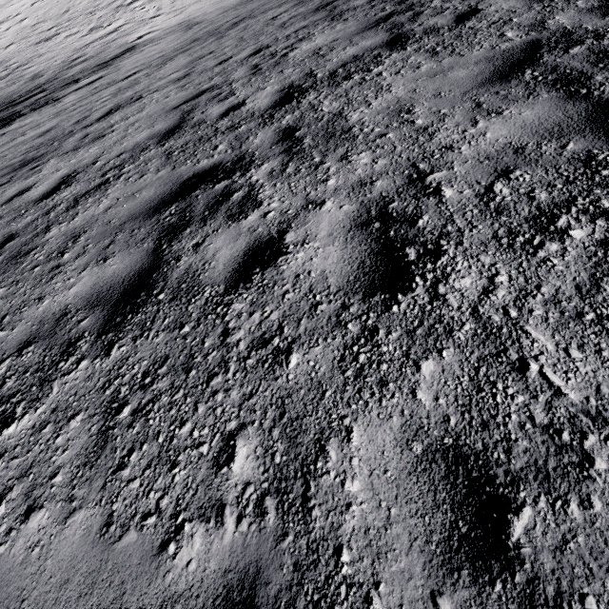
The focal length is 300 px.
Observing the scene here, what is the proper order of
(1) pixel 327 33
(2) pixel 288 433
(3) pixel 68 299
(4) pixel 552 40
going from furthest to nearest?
(1) pixel 327 33
(4) pixel 552 40
(3) pixel 68 299
(2) pixel 288 433

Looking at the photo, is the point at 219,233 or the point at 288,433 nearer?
the point at 288,433

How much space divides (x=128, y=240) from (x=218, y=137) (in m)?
2.29

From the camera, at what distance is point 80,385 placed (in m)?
2.12

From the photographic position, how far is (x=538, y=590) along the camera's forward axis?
1004 millimetres

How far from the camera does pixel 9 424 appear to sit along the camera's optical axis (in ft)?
6.78

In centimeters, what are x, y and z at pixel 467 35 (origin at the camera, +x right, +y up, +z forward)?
(235, 387, 439)

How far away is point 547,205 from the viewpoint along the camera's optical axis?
202cm

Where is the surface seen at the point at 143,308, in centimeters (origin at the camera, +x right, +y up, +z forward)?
(-131, -3, 246)

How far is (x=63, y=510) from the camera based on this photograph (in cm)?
159

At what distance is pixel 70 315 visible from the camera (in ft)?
8.80

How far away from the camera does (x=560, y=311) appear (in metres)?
1.56

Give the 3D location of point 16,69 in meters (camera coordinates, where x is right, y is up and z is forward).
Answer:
(-16.81, 13.70, 17.78)

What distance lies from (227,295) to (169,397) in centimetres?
81

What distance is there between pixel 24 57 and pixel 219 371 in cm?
2905

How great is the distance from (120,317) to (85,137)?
671cm

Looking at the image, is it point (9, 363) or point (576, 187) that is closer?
point (576, 187)

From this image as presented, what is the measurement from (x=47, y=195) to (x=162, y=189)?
2679 mm

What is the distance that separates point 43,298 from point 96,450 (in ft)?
6.69

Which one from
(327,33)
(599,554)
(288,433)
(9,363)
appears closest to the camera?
(599,554)

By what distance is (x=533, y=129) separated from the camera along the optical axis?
258 cm

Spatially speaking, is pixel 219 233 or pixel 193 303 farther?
pixel 219 233

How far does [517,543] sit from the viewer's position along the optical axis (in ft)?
3.56
